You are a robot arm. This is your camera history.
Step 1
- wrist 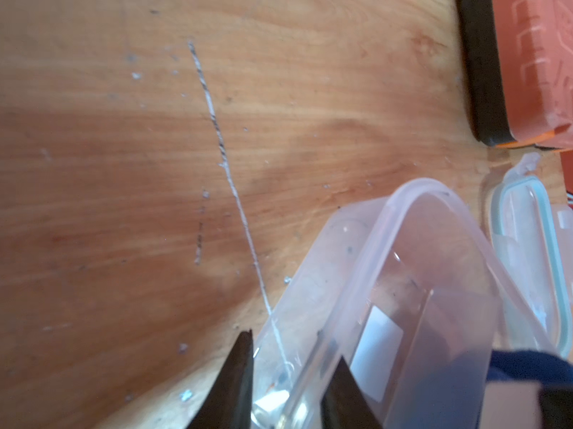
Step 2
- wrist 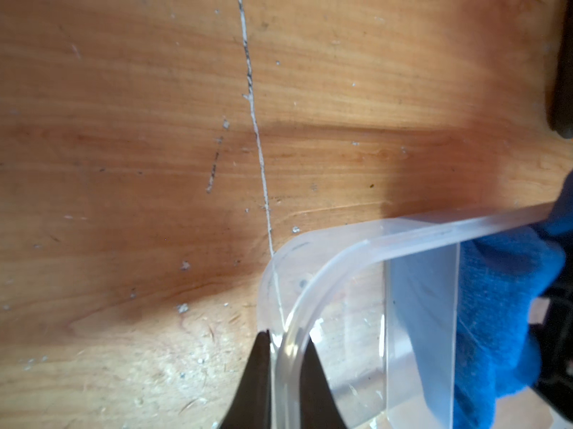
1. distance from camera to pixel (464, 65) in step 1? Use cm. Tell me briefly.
Close to 24.7 centimetres.
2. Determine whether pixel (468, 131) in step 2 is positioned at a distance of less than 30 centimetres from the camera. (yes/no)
Yes
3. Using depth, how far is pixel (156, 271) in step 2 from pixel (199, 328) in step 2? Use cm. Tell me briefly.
About 3.3 centimetres.
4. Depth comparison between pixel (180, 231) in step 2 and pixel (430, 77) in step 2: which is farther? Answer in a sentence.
That's pixel (430, 77) in step 2.
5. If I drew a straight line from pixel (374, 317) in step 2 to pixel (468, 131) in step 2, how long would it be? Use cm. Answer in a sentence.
It comes to 13.9 centimetres.
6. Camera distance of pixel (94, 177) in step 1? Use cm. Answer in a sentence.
I'd estimate 8.9 centimetres.
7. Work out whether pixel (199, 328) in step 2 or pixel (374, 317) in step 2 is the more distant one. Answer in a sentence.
It's pixel (374, 317) in step 2.
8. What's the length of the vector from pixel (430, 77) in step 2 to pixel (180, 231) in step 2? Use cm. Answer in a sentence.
It comes to 16.9 centimetres.
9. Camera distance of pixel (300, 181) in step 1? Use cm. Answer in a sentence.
The depth is 13.7 centimetres.
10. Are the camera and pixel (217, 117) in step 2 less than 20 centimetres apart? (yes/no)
Yes
